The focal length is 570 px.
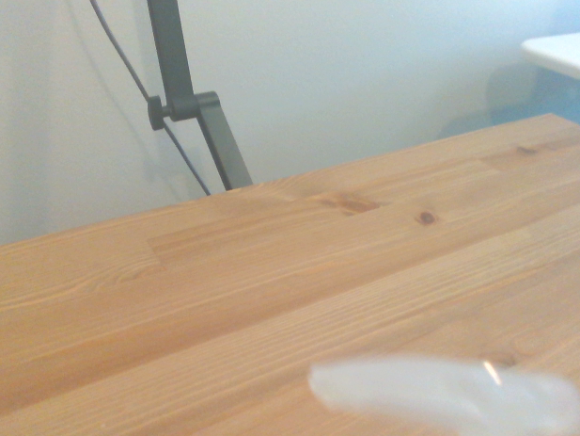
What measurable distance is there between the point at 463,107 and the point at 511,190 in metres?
0.606

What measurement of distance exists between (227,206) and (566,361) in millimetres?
282

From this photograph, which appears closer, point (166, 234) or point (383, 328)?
point (383, 328)

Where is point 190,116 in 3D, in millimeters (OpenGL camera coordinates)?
(-107, 109, -611)

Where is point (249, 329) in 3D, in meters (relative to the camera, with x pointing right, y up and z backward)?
(-0.026, -0.072, -0.366)

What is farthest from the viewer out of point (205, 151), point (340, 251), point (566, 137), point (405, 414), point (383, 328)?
point (205, 151)

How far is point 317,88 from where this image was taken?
2.943 feet

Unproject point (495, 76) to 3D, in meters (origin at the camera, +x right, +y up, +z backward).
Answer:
(0.394, 0.270, -1.103)

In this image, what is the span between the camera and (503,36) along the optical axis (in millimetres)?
1054

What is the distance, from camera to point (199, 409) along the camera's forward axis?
12.29 inches

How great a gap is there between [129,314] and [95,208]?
0.470 m

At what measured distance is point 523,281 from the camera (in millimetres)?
423

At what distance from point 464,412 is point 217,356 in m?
0.146

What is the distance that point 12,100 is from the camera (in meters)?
0.676

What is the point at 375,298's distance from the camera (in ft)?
1.305

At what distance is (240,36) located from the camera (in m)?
0.782

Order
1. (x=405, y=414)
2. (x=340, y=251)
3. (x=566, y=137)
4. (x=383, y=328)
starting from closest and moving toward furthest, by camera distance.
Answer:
(x=405, y=414), (x=383, y=328), (x=340, y=251), (x=566, y=137)

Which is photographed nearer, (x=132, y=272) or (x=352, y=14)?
(x=132, y=272)

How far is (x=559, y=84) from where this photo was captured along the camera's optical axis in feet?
3.998

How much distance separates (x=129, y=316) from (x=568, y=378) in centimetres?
27.5

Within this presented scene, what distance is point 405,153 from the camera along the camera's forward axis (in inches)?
23.61

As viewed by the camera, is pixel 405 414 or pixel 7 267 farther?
pixel 7 267

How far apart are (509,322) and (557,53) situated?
699mm
